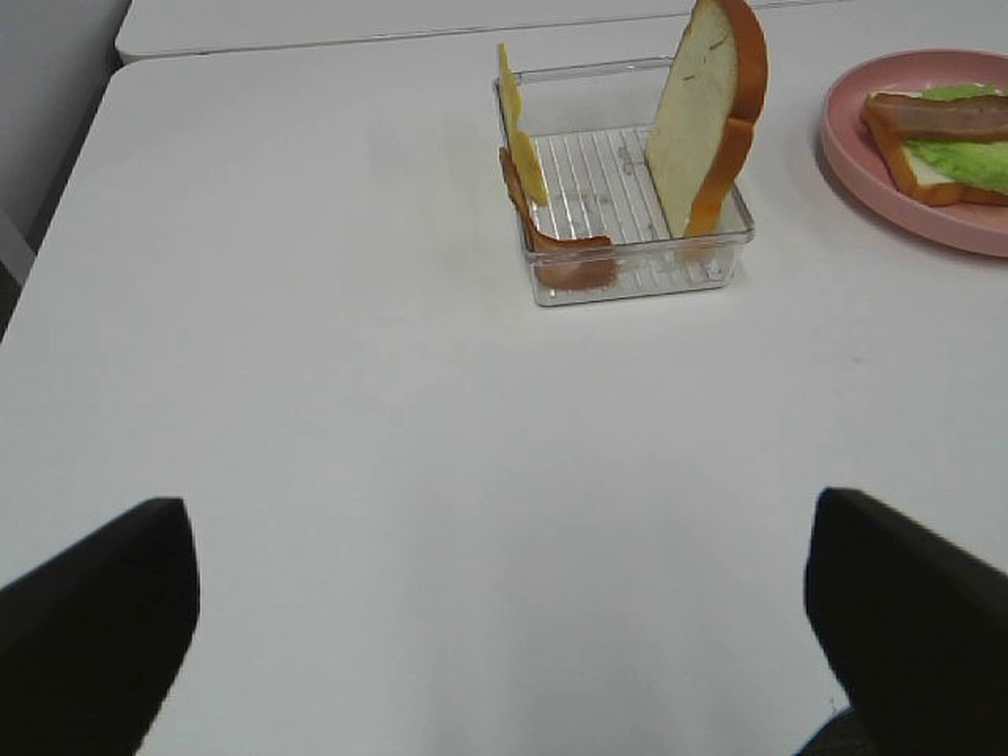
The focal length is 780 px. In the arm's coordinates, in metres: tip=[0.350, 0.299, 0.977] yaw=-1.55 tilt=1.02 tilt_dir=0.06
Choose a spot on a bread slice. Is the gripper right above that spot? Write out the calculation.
Bread slice: at (715, 87)
Spot straight below the gripper: below the picture
Error right in the picture ≈ 0.114 m
Error up in the picture ≈ 0.337 m
Picture right, in the arm's axes = (cos(yaw), sin(yaw)) = (cos(-1.55), sin(-1.55)) = (0.021, -1.000)
Picture up, in the arm's axes = (-sin(yaw), cos(yaw)) = (1.000, 0.021)
Move = error right × picture right + error up × picture up = 0.114 × (0.021, -1.000) + 0.337 × (1.000, 0.021) = (0.339, -0.107) m
Goal = tip + move = (0.350, 0.299) + (0.339, -0.107) = (0.689, 0.192) m
Length of the move = √(0.339² + (-0.107)²) = 0.355 m
Lined up (within 0.02 m)? 0.355 ≥ 0.02, so no
